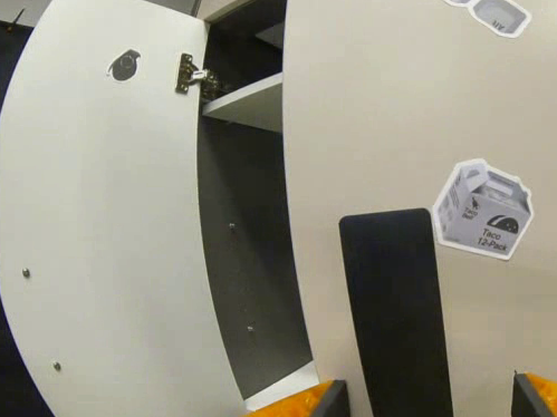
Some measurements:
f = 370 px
Guess how far pixel column 166, row 39 is from the lens.
A. 396 millimetres
B. 269 millimetres
A.
How far does pixel column 202, row 416 lie from the point of view of this shot?
A. 357 millimetres
B. 180 millimetres
A.
At what distance from the camera does pixel column 232, row 278 appear?
A. 237 millimetres
B. 62 millimetres
C. 463 millimetres
D. 122 millimetres
C.
Depth to pixel column 243, row 336, please.
A. 257 millimetres
B. 456 millimetres
B.
Tell me the distance between the camera and pixel column 166, row 385.
A. 339 millimetres
B. 593 millimetres
C. 1038 millimetres
D. 1818 millimetres
A.
